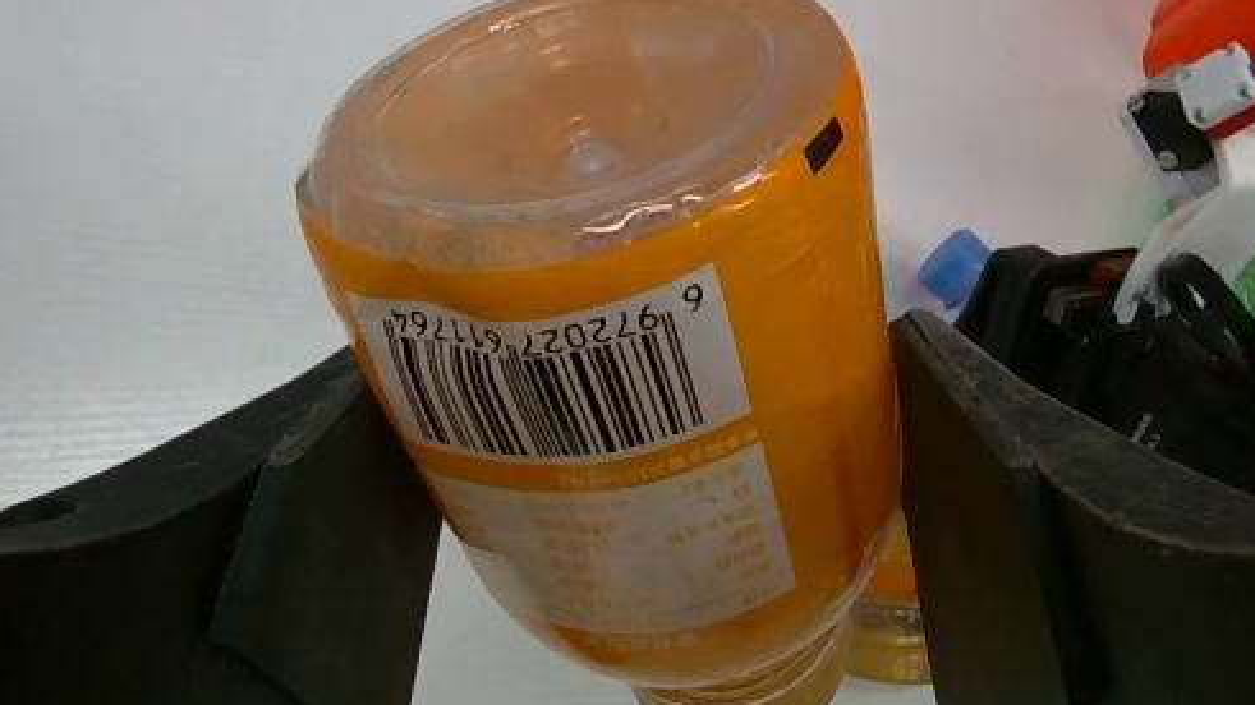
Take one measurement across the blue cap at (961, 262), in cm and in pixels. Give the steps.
Actual span: about 2.9 cm
Opposite edges: (932, 292), (981, 243)
Span in the image = sqrt((981 - 932)^2 + (292 - 243)^2) = 69 px
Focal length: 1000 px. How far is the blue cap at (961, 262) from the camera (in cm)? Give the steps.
Distance from the camera = focal length * actual span / span in the image = 1000 * 2.9 / 69 = 42.0 cm
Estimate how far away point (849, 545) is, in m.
0.121
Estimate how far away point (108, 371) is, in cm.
33.4
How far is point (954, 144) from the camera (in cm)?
49.9
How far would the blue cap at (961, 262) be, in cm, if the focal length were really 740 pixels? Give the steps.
Distance from the camera = focal length * actual span / span in the image = 740 * 2.9 / 69 = 31.1 cm
